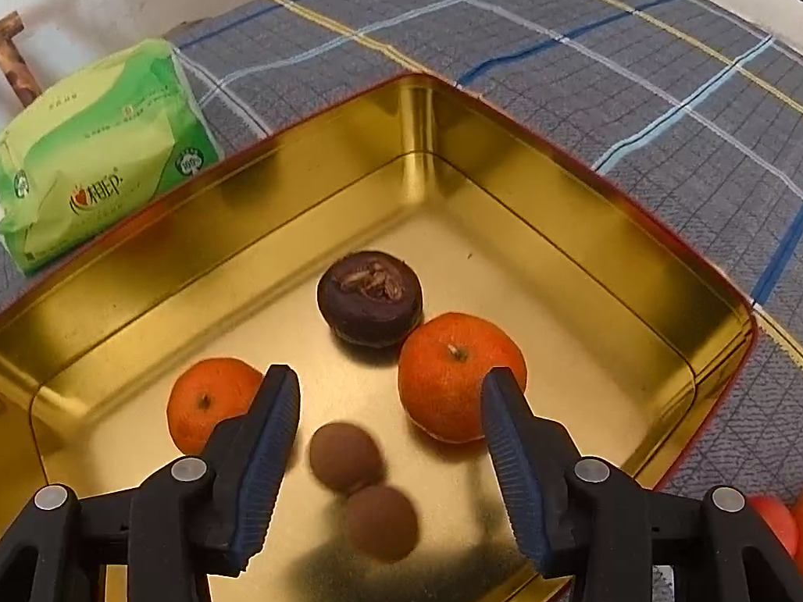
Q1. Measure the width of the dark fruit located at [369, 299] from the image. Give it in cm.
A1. 3.7

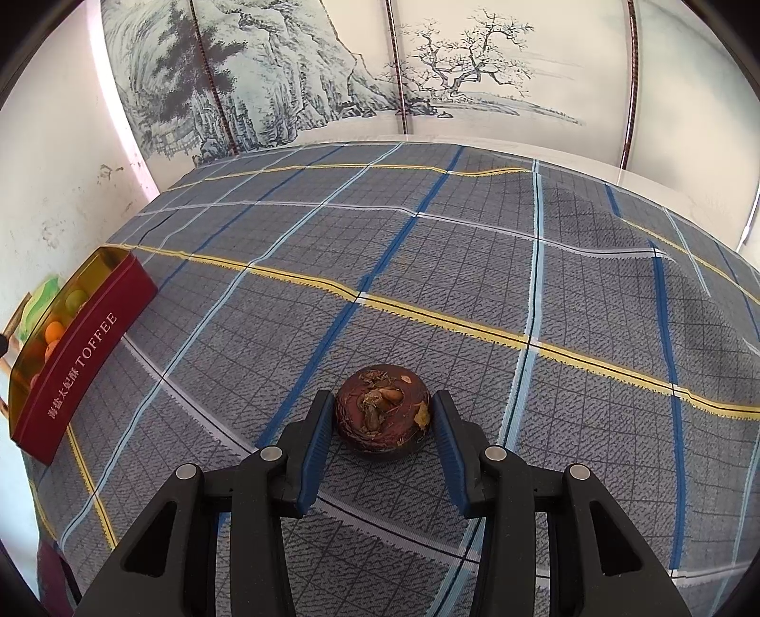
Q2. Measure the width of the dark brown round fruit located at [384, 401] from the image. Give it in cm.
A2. 3.8

